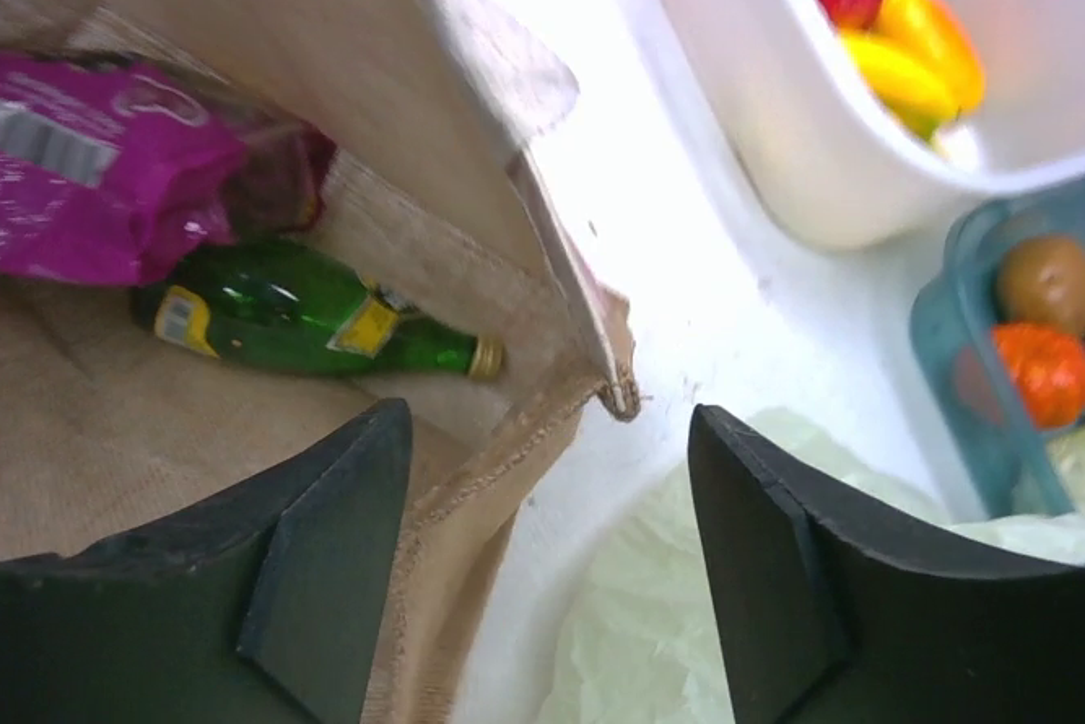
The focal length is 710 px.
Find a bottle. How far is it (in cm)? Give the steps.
Pixel: (264, 305)
Edges: (307, 374), (330, 259)
Size in the image = √((330 − 307)² + (374 − 259)²) = 117 px
Real size ≈ 6.1 cm
Distance from the camera = focal length × real size / size in the image = 710 × 6.1 / 117 = 37.0 cm
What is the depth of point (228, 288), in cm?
34.4
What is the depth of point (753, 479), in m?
0.102
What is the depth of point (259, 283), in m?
0.349
